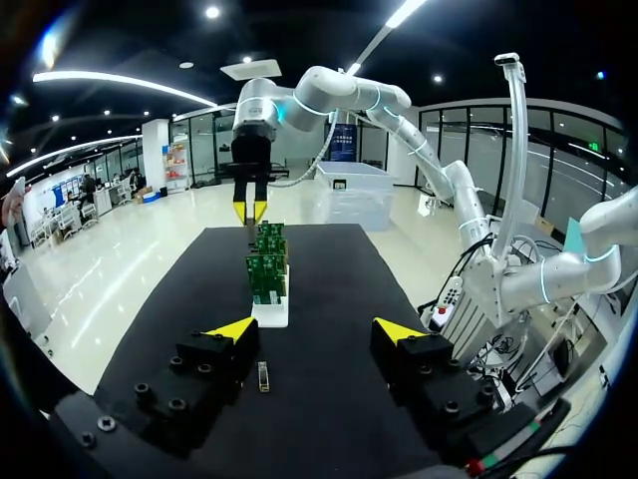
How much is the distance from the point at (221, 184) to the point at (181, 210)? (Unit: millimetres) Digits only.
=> 2016
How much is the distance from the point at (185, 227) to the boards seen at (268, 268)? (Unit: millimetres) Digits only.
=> 3249
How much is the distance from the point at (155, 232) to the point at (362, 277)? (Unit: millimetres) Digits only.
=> 3572
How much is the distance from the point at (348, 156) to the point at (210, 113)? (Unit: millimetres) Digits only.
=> 4164
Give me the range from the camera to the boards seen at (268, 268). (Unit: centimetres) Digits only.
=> 37.3
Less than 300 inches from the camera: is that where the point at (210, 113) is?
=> Yes.
